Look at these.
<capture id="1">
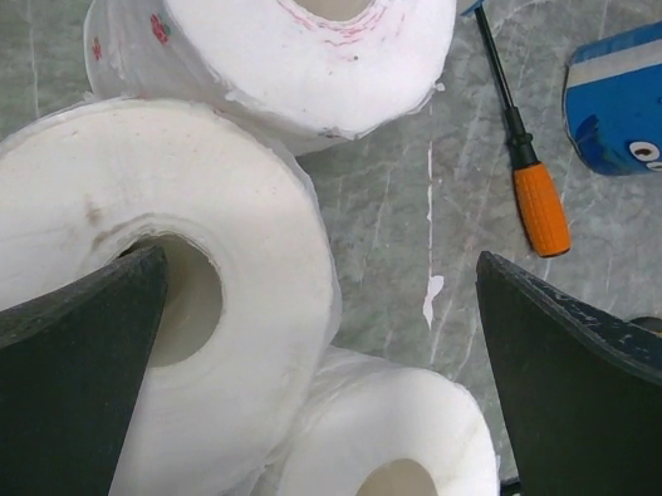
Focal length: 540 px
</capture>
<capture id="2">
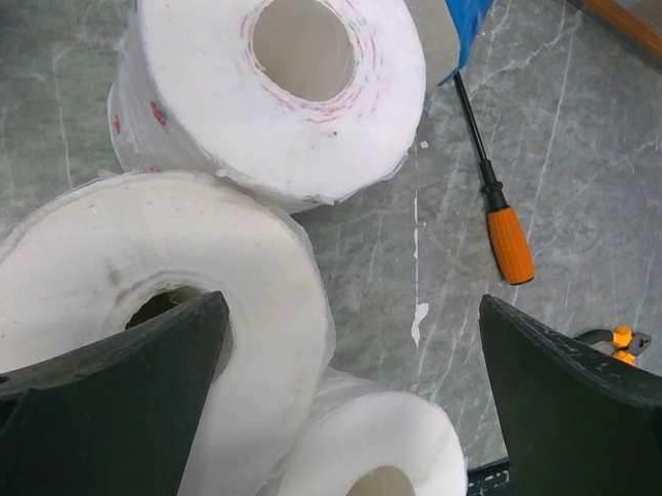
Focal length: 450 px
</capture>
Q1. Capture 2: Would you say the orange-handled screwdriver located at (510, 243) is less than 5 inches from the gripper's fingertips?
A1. no

